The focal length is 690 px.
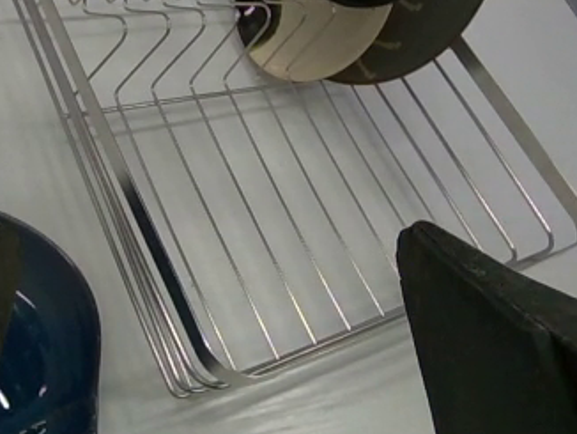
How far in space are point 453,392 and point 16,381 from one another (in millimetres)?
283

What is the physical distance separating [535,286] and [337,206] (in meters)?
0.431

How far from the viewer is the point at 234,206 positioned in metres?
0.495

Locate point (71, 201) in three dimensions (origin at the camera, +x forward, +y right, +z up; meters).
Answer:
(0.440, -0.141, 0.010)

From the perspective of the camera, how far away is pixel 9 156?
43.4cm

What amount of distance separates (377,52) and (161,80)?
0.170 m

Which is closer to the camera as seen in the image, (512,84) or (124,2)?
(124,2)

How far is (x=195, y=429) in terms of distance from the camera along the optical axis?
40.7 cm

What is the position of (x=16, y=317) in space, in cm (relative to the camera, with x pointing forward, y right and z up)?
(35.9, -14.3, -5.3)

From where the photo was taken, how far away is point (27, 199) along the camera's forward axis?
426mm

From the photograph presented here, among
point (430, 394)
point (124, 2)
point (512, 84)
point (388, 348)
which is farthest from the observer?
point (512, 84)

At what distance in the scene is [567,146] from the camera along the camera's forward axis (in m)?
0.720

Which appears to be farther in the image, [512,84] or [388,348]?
[512,84]

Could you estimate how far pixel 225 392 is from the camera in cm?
42.6

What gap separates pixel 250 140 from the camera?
53.3 cm

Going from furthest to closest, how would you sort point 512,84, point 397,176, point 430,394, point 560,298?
1. point 512,84
2. point 397,176
3. point 430,394
4. point 560,298

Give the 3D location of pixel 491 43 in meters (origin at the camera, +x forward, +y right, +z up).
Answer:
(0.758, 0.220, 0.190)

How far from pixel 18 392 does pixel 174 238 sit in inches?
5.80

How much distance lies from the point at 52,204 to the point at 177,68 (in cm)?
16.4

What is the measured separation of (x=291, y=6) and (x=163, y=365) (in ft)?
1.005

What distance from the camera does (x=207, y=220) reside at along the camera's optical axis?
0.480m

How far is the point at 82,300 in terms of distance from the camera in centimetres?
38.3
